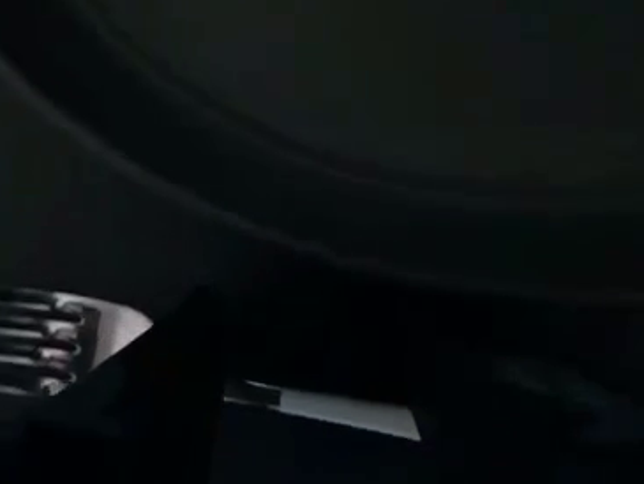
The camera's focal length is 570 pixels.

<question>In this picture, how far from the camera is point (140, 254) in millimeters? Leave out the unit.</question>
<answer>115</answer>
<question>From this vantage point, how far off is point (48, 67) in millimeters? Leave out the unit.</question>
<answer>106</answer>
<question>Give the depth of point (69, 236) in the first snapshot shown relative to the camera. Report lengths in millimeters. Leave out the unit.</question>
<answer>116</answer>
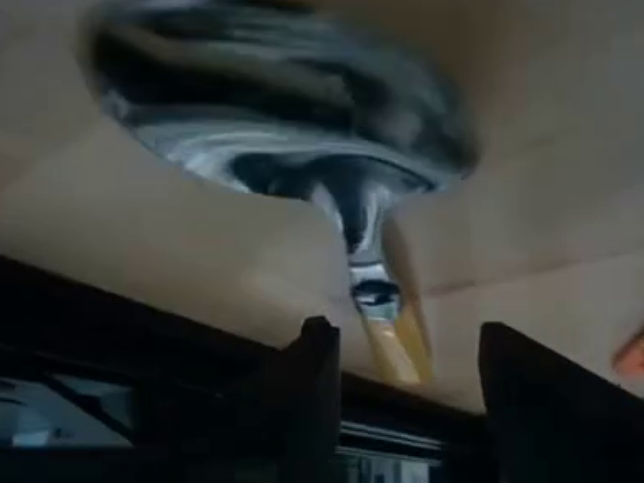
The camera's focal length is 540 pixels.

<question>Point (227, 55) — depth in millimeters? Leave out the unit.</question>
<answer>69</answer>
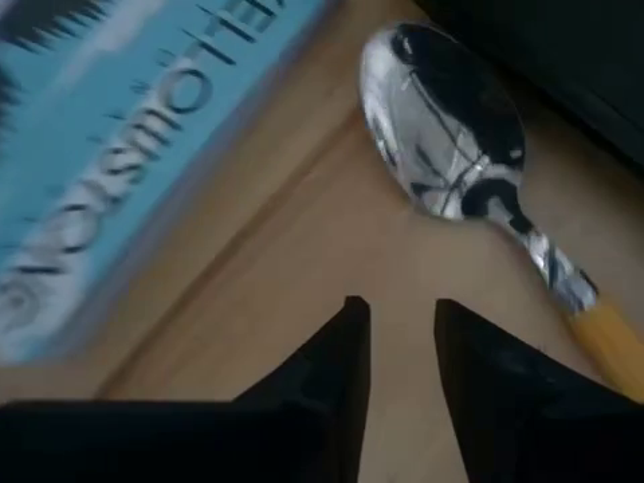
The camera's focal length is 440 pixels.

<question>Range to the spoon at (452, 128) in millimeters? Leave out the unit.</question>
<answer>129</answer>
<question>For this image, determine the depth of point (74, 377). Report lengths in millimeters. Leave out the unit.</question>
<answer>147</answer>
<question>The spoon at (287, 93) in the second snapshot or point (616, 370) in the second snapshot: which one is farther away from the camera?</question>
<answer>point (616, 370) in the second snapshot</answer>
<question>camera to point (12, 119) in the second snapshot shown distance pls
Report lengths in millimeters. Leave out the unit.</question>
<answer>88</answer>
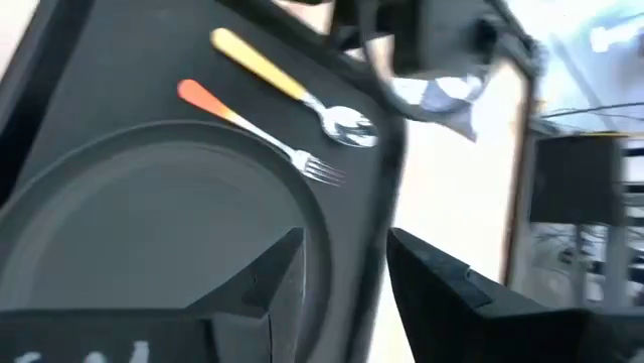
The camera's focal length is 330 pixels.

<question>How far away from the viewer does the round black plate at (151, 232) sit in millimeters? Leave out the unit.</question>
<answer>241</answer>
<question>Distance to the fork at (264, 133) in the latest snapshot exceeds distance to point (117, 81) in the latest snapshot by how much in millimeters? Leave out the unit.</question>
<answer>68</answer>
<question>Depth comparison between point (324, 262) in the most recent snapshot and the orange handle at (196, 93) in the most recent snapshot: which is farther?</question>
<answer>point (324, 262) in the most recent snapshot</answer>
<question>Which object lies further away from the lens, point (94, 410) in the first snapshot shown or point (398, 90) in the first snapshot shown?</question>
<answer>point (398, 90) in the first snapshot shown</answer>
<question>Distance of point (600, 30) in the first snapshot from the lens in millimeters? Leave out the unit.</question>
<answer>108</answer>
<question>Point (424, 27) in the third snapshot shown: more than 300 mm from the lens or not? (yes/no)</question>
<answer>no</answer>
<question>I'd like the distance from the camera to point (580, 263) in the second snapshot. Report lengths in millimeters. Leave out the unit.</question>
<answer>129</answer>
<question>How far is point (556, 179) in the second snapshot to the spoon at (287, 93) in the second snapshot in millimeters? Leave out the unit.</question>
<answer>55</answer>
